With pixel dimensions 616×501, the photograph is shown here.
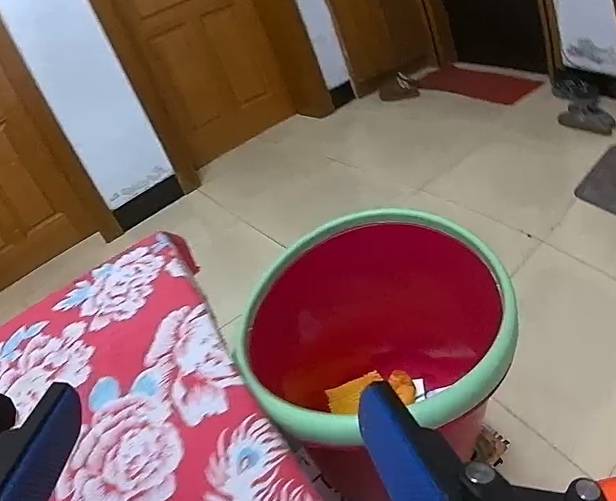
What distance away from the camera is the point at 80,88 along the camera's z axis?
5.015ft

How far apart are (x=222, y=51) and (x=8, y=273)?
65.24 inches

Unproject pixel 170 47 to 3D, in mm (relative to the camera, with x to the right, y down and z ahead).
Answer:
(-650, -1048, 1893)

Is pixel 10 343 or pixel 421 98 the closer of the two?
pixel 10 343

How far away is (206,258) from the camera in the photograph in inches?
59.03

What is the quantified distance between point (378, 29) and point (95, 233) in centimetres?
201.1

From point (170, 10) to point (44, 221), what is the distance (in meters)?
1.270

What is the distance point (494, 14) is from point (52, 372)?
8.968 ft

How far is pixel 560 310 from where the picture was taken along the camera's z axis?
88.6 cm

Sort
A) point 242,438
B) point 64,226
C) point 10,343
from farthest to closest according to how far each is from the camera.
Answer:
1. point 64,226
2. point 10,343
3. point 242,438

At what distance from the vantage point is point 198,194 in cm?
194.5

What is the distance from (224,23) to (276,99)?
54.4 cm

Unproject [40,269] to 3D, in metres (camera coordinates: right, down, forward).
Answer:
(-1.370, 0.084, 1.858)

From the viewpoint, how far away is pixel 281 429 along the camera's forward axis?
0.901ft

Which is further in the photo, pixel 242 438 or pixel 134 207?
pixel 134 207

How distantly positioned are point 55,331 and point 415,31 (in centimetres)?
270.6

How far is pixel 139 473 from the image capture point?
0.802 ft

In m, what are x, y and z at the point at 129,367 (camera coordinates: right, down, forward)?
(-0.154, 0.103, 0.335)

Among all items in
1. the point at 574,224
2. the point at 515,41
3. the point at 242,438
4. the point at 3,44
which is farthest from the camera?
the point at 515,41

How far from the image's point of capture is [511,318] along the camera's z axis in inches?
11.26

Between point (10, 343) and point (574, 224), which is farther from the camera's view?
point (574, 224)

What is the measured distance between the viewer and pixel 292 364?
0.443m

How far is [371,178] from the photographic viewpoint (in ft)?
5.312
